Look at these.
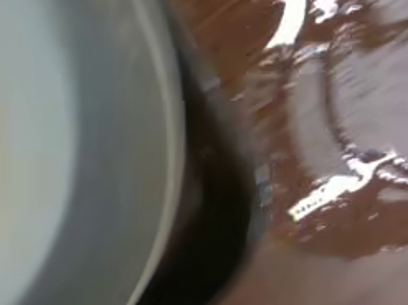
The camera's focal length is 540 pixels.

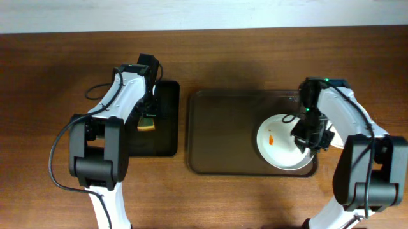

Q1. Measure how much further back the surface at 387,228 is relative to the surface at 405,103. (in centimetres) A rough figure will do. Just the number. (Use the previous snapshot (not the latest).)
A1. 4

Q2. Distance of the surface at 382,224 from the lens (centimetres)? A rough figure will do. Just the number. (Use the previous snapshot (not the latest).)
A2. 21

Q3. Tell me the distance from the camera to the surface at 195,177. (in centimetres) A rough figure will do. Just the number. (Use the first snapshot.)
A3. 14

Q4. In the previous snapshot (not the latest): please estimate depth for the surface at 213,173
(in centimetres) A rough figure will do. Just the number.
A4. 15

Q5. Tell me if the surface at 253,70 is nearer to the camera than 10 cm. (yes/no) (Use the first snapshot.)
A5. No

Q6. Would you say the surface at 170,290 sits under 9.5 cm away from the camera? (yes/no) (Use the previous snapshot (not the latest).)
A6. No

